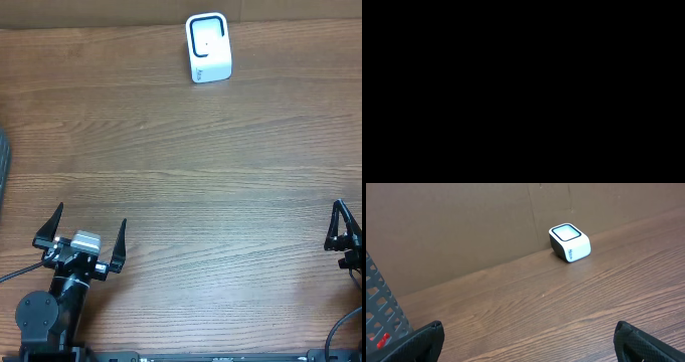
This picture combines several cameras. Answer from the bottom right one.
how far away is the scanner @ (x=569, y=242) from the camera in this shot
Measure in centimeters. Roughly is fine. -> About 49 cm.
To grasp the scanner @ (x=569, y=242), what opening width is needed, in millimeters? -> About 111 mm.
